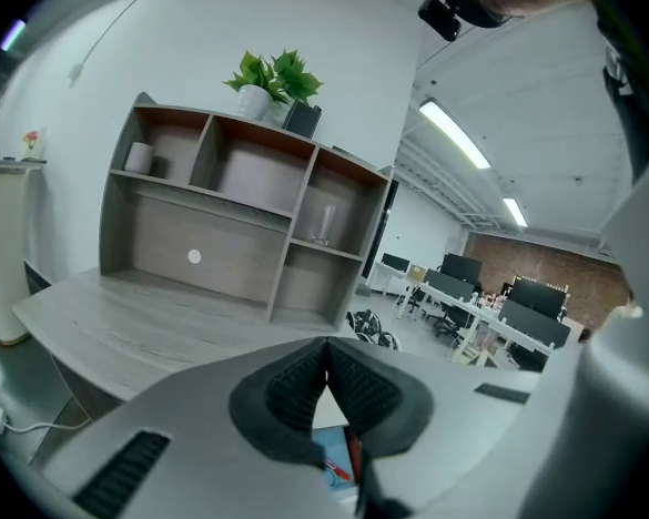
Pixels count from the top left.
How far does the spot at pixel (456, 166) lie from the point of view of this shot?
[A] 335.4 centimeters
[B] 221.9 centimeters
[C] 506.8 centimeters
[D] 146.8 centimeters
B
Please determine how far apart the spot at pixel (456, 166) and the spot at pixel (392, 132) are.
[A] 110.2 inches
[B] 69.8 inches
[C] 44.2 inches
A
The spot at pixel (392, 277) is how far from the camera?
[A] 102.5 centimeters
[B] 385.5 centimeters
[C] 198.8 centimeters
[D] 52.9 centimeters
B
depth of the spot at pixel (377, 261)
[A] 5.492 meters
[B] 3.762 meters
B
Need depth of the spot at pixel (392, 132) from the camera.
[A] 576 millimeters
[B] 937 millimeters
A
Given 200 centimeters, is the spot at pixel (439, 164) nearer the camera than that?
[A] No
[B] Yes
A
